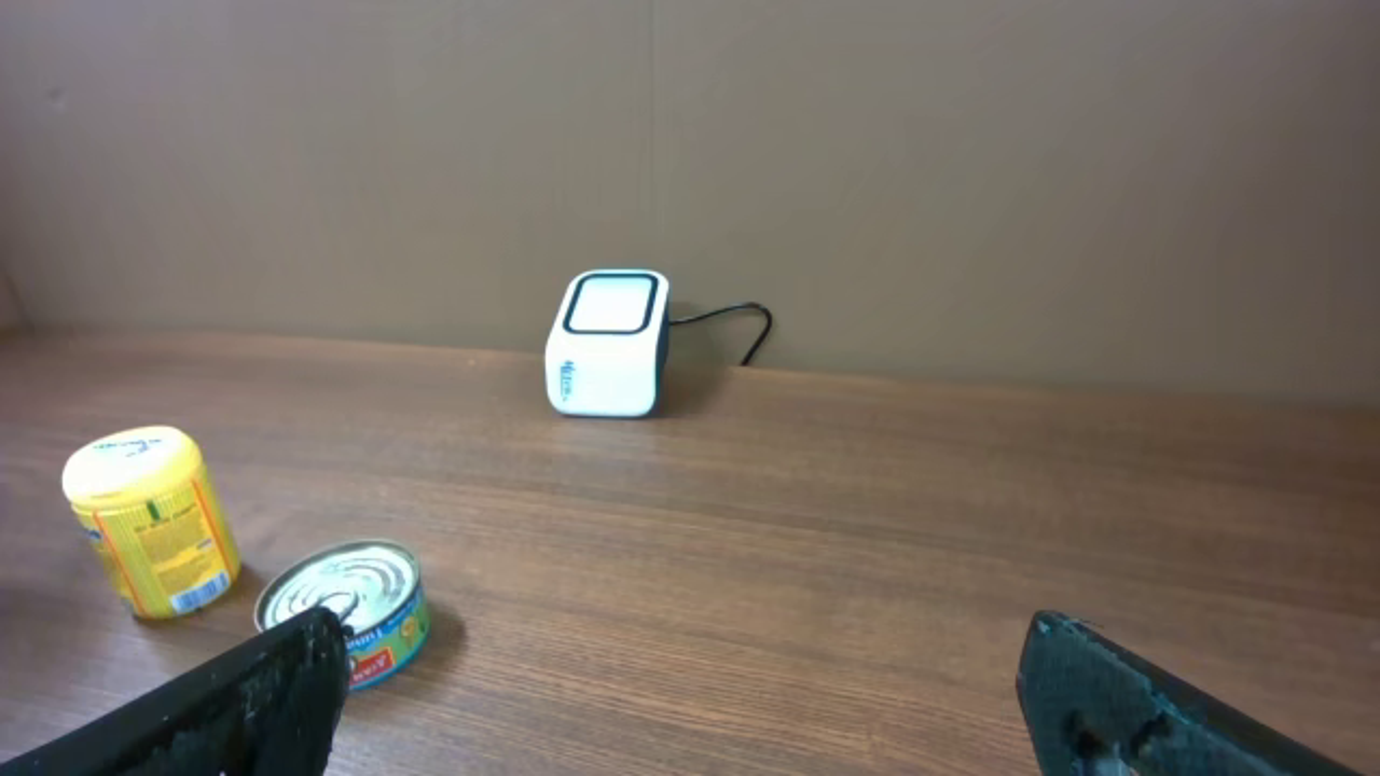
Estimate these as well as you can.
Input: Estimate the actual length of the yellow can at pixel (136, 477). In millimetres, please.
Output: ~100 millimeters
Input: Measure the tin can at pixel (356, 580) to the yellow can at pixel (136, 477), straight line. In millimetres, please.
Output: ~118 millimeters
